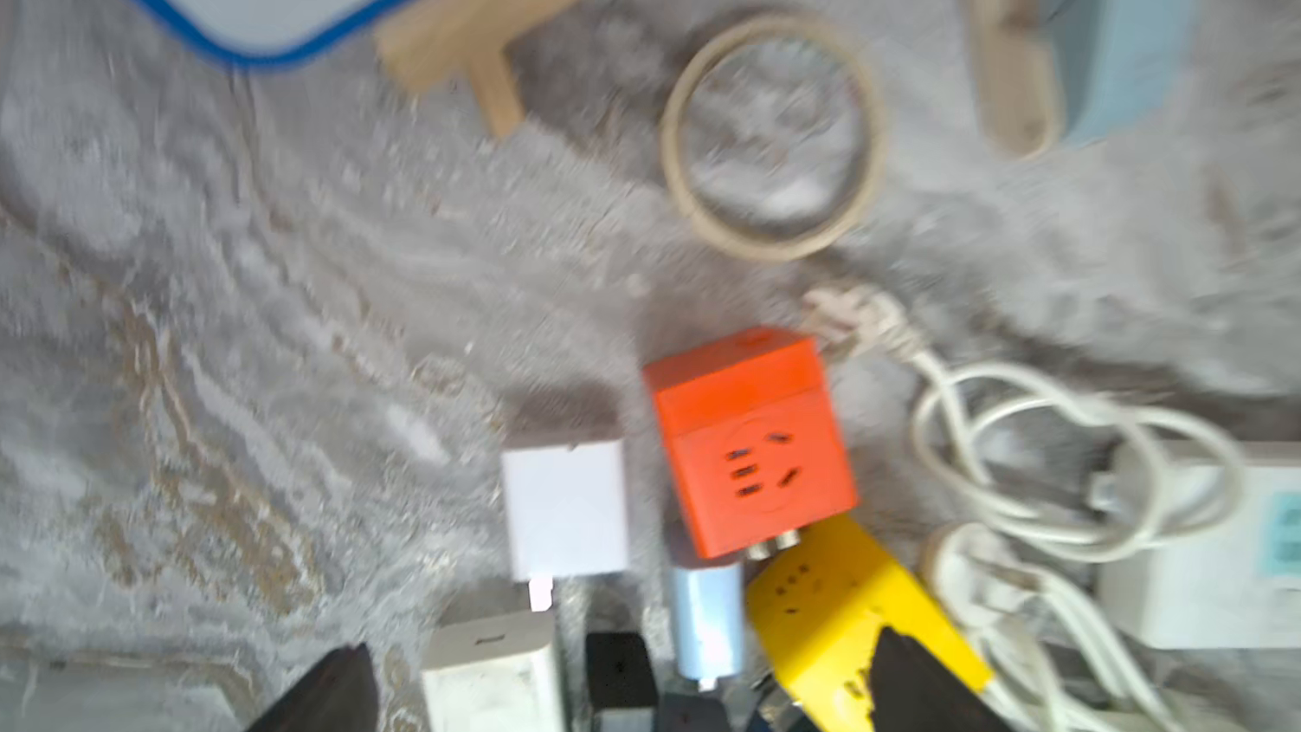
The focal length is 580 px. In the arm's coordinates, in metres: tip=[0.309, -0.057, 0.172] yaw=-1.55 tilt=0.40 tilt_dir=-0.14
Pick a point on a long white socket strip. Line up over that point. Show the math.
Long white socket strip: pixel (1245, 584)
Spot straight below the gripper: (599, 444)
Gap right in the picture ~ 0.271 m
Gap up in the picture ~ -0.060 m
Picture right, in the arm's axes = (cos(yaw), sin(yaw)) = (cos(-1.55), sin(-1.55)) = (0.021, -1.000)
Picture up, in the arm's axes = (-sin(yaw), cos(yaw)) = (1.000, 0.021)
Move = gap right * picture right + gap up * picture up = 0.271 * (0.021, -1.000) + (-0.060) * (1.000, 0.021) = (-0.054, -0.272) m
New position = tip + move = (0.309, -0.057) + (-0.054, -0.272) = (0.255, -0.329) m
Distance to move = sqrt((-0.054)**2 + (-0.272)**2) = 0.277 m
Lined up already (within 0.02 m)? 0.277 >= 0.02, so no
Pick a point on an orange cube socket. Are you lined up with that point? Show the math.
Orange cube socket: pixel (749, 428)
Spot straight below the gripper: (599, 444)
Gap right in the picture ~ 0.050 m
Gap up in the picture ~ 0.013 m
Picture right, in the arm's axes = (cos(yaw), sin(yaw)) = (cos(-1.55), sin(-1.55)) = (0.021, -1.000)
Picture up, in the arm's axes = (-sin(yaw), cos(yaw)) = (1.000, 0.021)
Move = gap right * picture right + gap up * picture up = 0.050 * (0.021, -1.000) + 0.013 * (1.000, 0.021) = (0.014, -0.050) m
New position = tip + move = (0.309, -0.057) + (0.014, -0.050) = (0.323, -0.107) m
Distance to move = sqrt(0.014**2 + (-0.050)**2) = 0.052 m
Lined up (within 0.02 m)? 0.052 >= 0.02, so no
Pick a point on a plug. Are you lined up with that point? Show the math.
Plug: pixel (494, 702)
Spot straight below the gripper: (599, 444)
Gap right in the picture ~ -0.043 m
Gap up in the picture ~ -0.097 m
Picture right, in the arm's axes = (cos(yaw), sin(yaw)) = (cos(-1.55), sin(-1.55)) = (0.021, -1.000)
Picture up, in the arm's axes = (-sin(yaw), cos(yaw)) = (1.000, 0.021)
Move = gap right * picture right + gap up * picture up = -0.043 * (0.021, -1.000) + (-0.097) * (1.000, 0.021) = (-0.098, 0.041) m
New position = tip + move = (0.309, -0.057) + (-0.098, 0.041) = (0.211, -0.016) m
Distance to move = sqrt((-0.098)**2 + 0.041**2) = 0.106 m
Lined up (within 0.02 m)? 0.106 >= 0.02, so no
